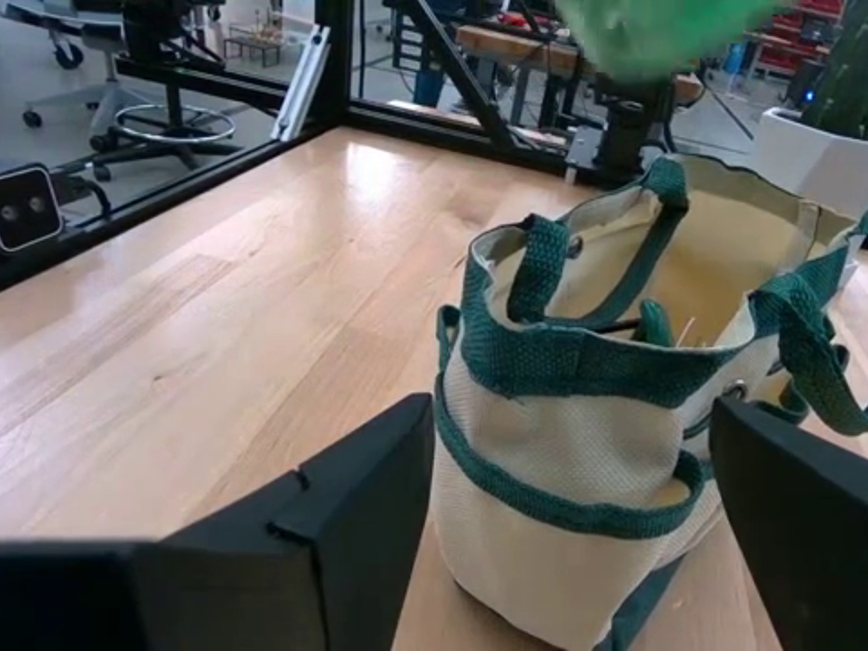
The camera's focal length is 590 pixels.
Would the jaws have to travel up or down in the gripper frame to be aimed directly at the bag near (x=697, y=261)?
down
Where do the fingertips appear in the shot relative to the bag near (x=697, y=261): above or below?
below
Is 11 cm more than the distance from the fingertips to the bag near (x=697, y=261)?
nope
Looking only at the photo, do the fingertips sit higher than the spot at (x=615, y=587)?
yep
